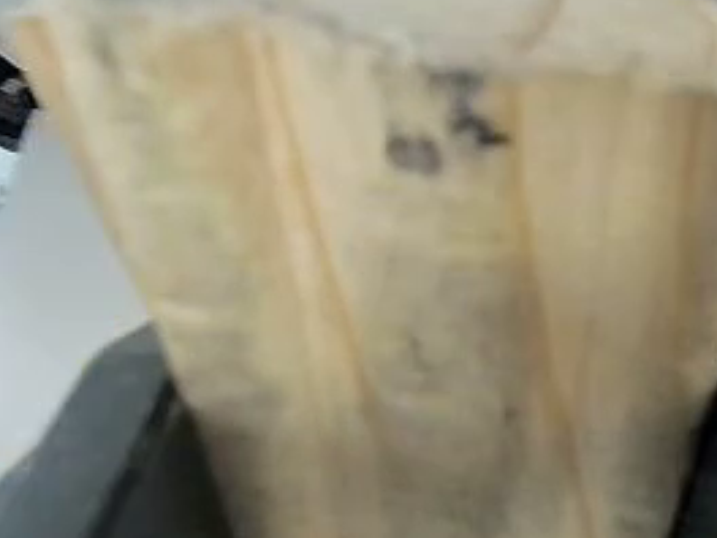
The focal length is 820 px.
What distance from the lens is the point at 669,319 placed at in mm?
61

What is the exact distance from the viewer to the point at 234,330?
0.067 m

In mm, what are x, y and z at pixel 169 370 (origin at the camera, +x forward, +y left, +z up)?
(74, 16, -9)

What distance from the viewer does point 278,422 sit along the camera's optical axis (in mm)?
71

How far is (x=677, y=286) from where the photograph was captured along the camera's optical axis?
59mm

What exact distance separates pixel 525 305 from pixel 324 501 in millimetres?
28

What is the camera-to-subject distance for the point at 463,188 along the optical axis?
5.6 cm

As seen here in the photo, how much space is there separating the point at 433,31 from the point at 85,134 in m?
0.026

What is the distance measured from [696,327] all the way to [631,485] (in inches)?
0.68

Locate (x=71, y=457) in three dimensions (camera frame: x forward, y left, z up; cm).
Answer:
(6.8, 2.1, -1.4)

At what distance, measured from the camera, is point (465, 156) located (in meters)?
0.055

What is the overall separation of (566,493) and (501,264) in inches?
0.96

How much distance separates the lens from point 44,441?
70mm

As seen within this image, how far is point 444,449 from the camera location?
6.9 centimetres

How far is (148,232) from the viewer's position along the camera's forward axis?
0.065m

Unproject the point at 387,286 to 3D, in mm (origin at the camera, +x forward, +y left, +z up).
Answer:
(62, -2, -1)

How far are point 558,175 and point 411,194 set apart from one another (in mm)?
10
